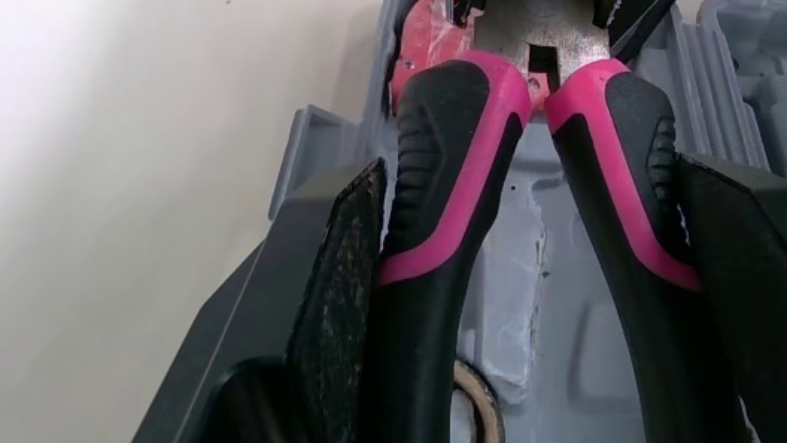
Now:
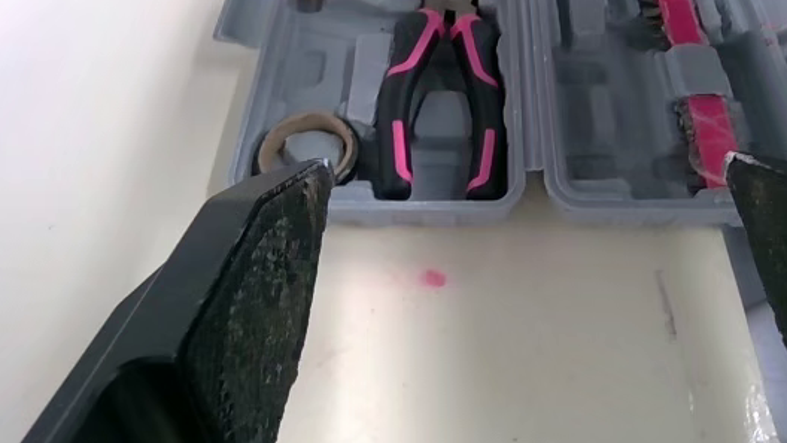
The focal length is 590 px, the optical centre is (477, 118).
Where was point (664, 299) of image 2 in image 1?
out of view
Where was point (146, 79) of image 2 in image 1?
[152, 260]
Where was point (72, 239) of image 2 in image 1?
out of view
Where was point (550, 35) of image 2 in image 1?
hidden
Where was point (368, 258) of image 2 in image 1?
out of view
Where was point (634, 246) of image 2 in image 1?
out of view
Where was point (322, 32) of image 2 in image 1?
hidden
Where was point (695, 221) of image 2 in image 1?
out of view
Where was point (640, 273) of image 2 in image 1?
out of view
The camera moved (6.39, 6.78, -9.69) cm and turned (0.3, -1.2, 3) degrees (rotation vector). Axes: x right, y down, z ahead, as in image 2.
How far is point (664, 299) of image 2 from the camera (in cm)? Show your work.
In image 1: out of view, so can't triangulate
Estimated depth ~ 22.4 cm
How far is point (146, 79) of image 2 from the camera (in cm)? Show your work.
In image 1: (152, 260)
Lens distortion: small
Without the rotation = (152, 260) rotated by (-0.3, 1.2, -3) degrees = (175, 278)
Disparity in y = 278 - 79 = 199 px
Pixels from centre = 278 - 118 = 160 px
Depth = (focal length * move down - pixels from centre * move ahead) / disparity = (590 * 6.78 - 160 * (-9.69)) / 199 = (4000.2 - (-1550.4)) / 199 = 5550.6 / 199 = 27.9 cm
